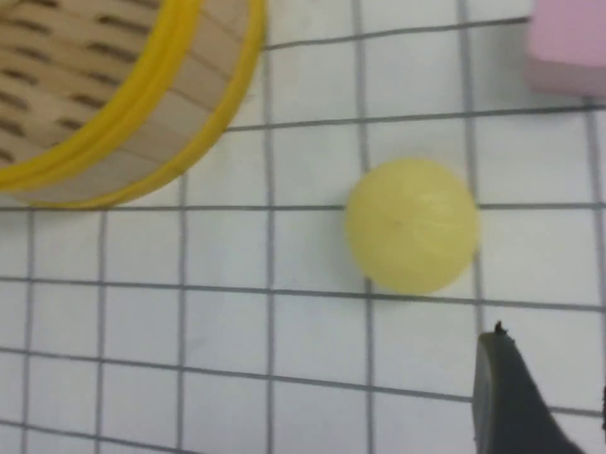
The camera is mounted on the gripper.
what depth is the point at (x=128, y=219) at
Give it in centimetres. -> 30.7cm.
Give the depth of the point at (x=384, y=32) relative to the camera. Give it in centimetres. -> 26.7cm.
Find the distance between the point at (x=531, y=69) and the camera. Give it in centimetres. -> 21.9cm.
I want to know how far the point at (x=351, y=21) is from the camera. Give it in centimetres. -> 27.4cm.
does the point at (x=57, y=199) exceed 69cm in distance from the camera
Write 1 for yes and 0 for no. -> 0
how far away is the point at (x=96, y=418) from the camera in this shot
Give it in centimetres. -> 30.2cm.
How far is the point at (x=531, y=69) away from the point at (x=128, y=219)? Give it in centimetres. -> 20.8cm.
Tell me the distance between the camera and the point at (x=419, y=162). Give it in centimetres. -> 22.6cm.
